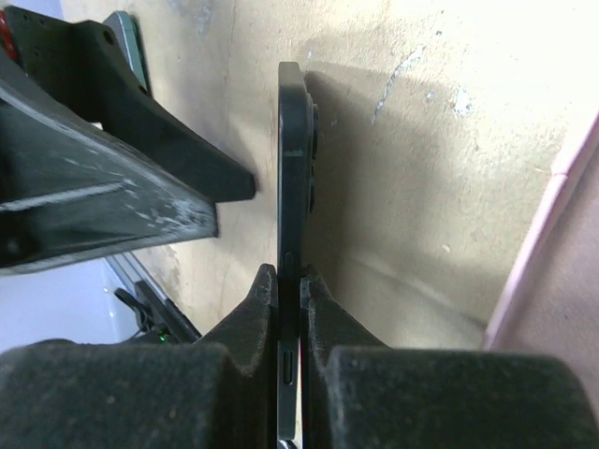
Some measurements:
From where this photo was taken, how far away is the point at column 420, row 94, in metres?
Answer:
about 0.127 metres
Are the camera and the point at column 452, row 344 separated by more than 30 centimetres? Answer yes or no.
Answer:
no
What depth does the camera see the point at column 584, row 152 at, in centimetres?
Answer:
about 9.7 centimetres
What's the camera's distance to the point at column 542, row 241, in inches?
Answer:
about 4.3 inches
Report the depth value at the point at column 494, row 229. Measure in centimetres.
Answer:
about 12.0 centimetres
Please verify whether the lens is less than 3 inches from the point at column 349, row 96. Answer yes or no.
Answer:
no
